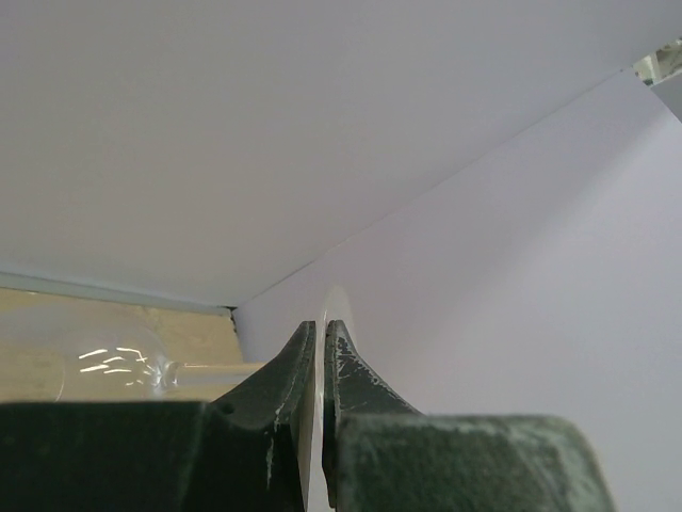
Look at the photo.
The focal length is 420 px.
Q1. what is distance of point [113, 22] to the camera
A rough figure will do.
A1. 14 inches.

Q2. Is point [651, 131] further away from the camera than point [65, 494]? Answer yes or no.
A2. Yes.

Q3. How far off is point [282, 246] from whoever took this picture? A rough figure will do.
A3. 32 inches.

